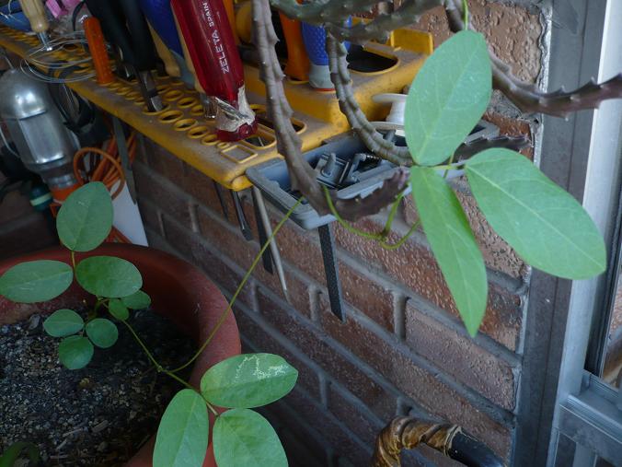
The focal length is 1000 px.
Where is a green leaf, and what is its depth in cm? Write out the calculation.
Location: (451, 244)
Endpoints: (421, 167), (477, 331)
Apparent size = sqrt((477 - 421)^2 + (331 - 167)^2) = 173 px
Physical size: about 8.1 cm
Distance from the camera = focal length * physical size / apparent size = 1000 * 8.1 / 173 = 46.8 cm
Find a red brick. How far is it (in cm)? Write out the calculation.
Location: (415, 381)
Endpoints: (321, 313), (507, 446)
Apparent size = sqrt((507 - 321)^2 + (446 - 313)^2) = 229 px
Physical size: about 20.5 cm
Distance from the camera = focal length * physical size / apparent size = 1000 * 20.5 / 229 = 89.5 cm
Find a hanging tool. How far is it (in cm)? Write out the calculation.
Location: (269, 235)
Endpoints: (254, 186), (288, 301)
Apparent size = sqrt((288 - 254)^2 + (301 - 186)^2) = 120 px
Physical size: about 9.0 cm
Distance from the camera = focal length * physical size / apparent size = 1000 * 9.0 / 120 = 75.0 cm
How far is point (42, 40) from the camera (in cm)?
96.8
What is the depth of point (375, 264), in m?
0.88
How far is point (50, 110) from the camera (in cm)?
105.7
